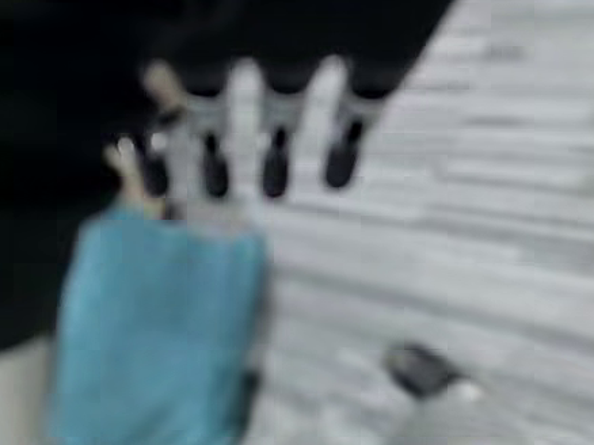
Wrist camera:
The estimated depth of the surface at column 353, row 56 from the camera is 9.2 centimeters.
A straight line from the surface at column 555, row 37 to the surface at column 484, row 87 would be 11.3 centimeters long.
When the surface at column 10, row 305 and the surface at column 366, row 314 are compared by distance to the camera, the closer is the surface at column 10, row 305.
The surface at column 53, row 118 lies at a distance from the surface at column 366, row 314 of about 59.4 centimeters.
From the camera's viewpoint, the farther of the surface at column 555, row 37 and the surface at column 29, row 143 is the surface at column 555, row 37.
The camera is separated from the surface at column 484, row 87 by 69.2 centimeters.
The scene depth at the surface at column 53, row 118 is 6.3 centimeters.
